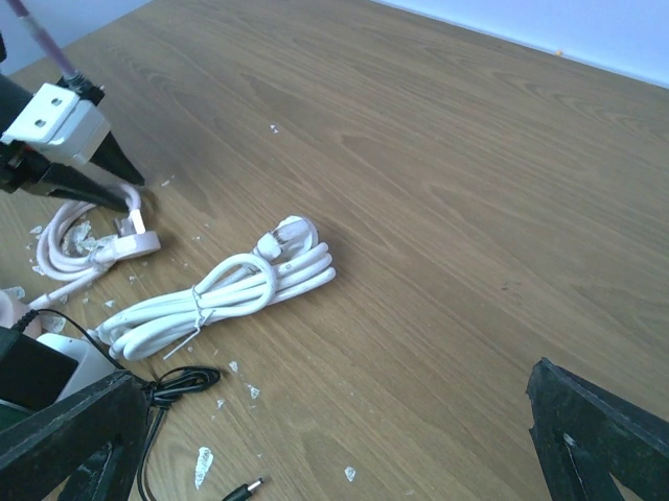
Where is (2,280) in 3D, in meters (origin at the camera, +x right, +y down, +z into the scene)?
(-0.304, 0.026, 0.369)

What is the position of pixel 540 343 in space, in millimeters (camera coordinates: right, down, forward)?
(131, 59, 260)

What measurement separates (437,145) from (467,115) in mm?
51

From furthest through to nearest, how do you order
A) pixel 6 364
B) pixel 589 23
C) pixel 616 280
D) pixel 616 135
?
pixel 589 23 → pixel 616 135 → pixel 616 280 → pixel 6 364

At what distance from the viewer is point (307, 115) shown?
437mm

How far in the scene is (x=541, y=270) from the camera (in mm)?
290

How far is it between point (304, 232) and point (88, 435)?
0.733 ft

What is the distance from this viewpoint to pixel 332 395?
263mm

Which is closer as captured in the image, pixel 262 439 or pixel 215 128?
pixel 262 439

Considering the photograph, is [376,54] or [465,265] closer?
[465,265]

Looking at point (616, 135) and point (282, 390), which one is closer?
point (282, 390)

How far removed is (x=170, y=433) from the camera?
10.41 inches

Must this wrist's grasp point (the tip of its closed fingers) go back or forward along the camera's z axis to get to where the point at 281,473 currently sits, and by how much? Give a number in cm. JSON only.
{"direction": "forward", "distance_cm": 14.6}

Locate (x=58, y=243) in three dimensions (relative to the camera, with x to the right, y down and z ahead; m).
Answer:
(-0.256, -0.008, 0.373)

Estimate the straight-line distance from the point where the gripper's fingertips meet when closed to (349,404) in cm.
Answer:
17.4

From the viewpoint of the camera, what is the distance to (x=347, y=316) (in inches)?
11.53

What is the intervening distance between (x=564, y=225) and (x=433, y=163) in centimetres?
12.0

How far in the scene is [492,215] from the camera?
32.4 centimetres

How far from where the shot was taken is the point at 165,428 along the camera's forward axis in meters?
0.267

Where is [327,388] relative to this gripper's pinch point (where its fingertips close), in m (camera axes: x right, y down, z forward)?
(-0.006, 0.056, 0.170)

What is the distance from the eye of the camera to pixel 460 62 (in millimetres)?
449

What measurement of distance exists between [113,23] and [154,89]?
0.258 m

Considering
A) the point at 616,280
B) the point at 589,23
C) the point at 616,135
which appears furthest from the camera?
the point at 589,23

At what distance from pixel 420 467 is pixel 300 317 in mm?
125

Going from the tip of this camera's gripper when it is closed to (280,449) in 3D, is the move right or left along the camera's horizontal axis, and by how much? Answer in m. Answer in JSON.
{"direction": "left", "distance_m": 0.034}

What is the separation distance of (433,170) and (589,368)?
7.72 inches

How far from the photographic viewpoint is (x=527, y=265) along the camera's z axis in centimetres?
29.4
